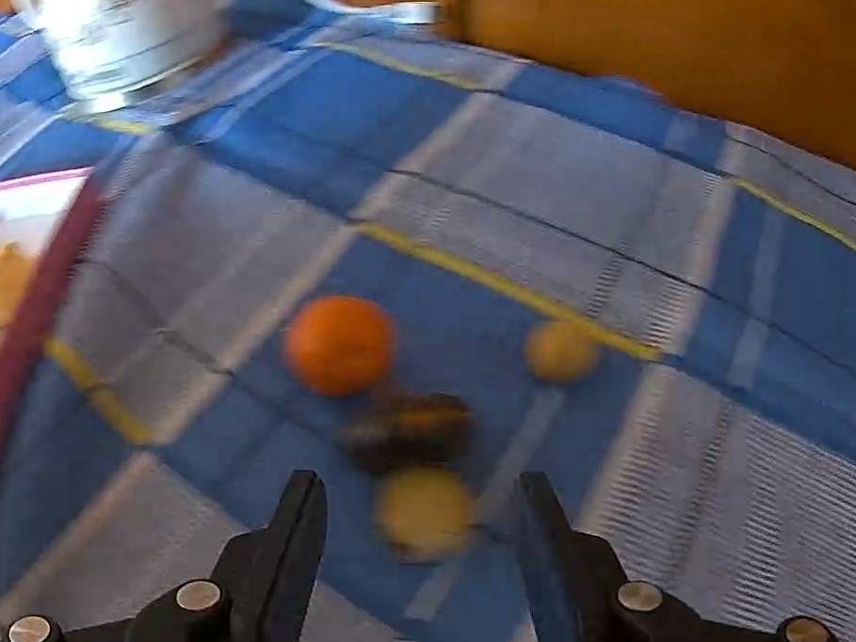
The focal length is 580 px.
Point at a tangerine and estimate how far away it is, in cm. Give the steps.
Position in the image: (337, 342)
Edges: (283, 345), (394, 345)
Apparent size = 394 - 283 = 111 px
True size ~ 4.5 cm
Distance = focal length * true size / apparent size = 580 * 4.5 / 111 = 23.5 cm
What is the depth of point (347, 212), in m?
0.313
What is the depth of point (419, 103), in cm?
37.5
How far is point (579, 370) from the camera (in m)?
0.240
